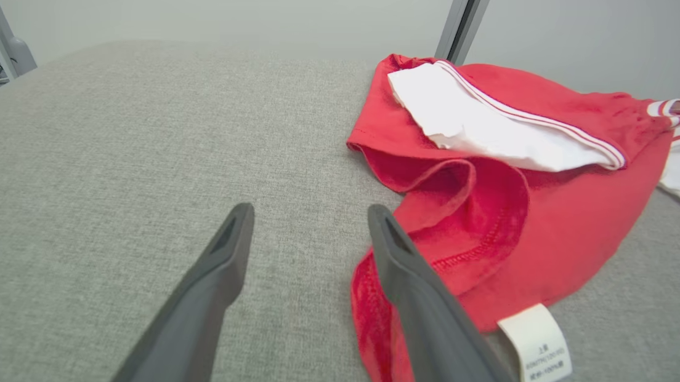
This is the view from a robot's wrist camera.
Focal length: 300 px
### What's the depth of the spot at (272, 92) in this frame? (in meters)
about 0.273 m

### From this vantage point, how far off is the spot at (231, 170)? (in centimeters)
about 18.9 cm

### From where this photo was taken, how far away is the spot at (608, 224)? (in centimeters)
about 17.2 cm

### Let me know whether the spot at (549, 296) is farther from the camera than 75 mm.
yes

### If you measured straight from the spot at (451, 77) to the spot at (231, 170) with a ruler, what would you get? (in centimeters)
about 19.7 cm

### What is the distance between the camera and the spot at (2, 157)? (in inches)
about 7.0 in

